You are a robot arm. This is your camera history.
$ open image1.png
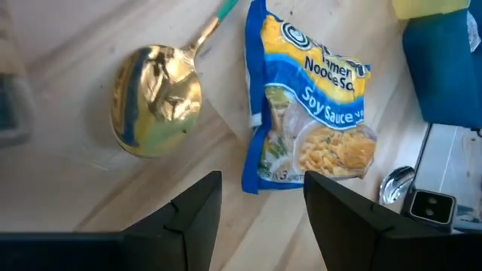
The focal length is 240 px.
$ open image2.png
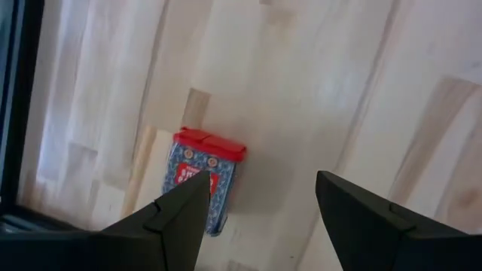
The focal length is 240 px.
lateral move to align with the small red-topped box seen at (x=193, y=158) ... Left: 5.4 centimeters.
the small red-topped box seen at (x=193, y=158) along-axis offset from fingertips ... 9.7 centimeters.
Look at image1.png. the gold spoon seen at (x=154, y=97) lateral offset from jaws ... Left: 4.6 centimeters.
